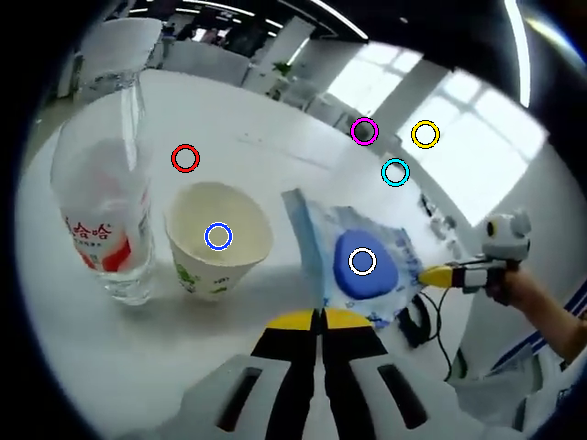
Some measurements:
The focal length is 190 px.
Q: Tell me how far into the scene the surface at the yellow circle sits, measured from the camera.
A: About 2.117 m.
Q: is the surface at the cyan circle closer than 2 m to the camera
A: Yes.
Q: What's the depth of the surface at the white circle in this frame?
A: About 0.179 m.
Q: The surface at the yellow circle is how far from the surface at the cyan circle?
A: About 1.538 m.
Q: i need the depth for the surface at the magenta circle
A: About 2.575 m.
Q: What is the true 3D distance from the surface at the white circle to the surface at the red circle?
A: About 0.277 m.
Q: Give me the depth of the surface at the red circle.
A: About 0.231 m.
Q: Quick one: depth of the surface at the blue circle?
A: About 0.147 m.
